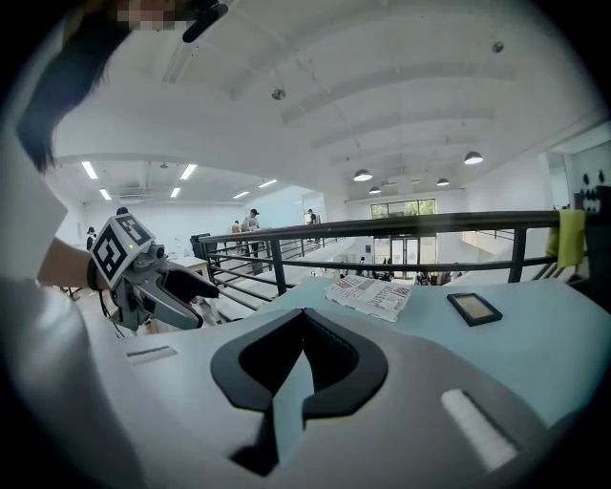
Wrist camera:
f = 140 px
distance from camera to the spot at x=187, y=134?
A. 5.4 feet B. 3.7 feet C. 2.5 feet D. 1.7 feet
A
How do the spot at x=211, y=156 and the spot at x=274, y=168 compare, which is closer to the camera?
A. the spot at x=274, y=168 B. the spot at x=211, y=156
B
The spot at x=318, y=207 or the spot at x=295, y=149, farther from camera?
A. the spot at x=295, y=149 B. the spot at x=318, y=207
B
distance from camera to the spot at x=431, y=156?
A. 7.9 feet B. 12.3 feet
B
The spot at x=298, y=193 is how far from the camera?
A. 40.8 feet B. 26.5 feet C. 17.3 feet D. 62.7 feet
C
